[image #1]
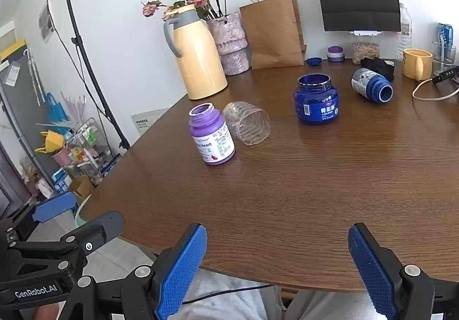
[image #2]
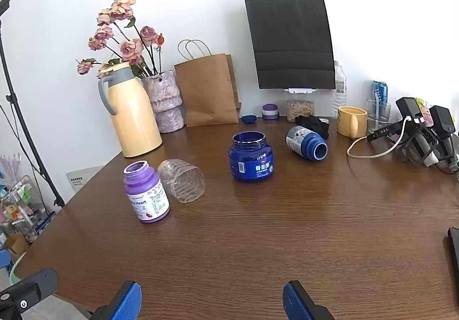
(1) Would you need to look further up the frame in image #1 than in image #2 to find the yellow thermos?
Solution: yes
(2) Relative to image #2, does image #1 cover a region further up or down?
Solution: down
